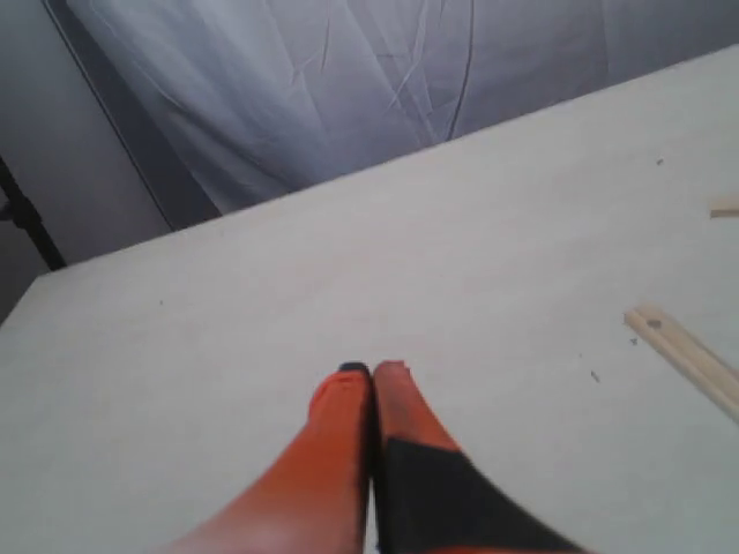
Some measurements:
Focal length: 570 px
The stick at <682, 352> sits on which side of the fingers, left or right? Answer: Right
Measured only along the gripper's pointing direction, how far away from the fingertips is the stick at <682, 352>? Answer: 0.189 m
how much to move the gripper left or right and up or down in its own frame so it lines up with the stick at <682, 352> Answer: Right 0.180 m, then down 0.099 m
